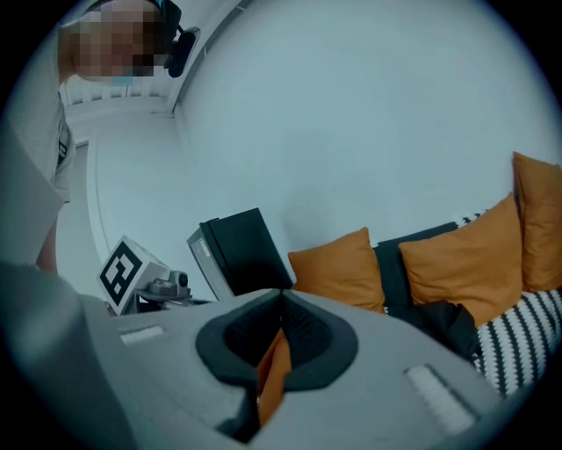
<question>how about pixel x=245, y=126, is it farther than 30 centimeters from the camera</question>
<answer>yes</answer>
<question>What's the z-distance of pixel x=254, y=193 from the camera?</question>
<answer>0.831 meters from the camera.</answer>
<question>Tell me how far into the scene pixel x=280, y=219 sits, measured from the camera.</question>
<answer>I'd say 0.778 meters.</answer>
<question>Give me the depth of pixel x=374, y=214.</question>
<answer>Pixel x=374, y=214 sits about 0.500 meters away.</answer>
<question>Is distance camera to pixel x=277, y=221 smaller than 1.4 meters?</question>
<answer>yes</answer>
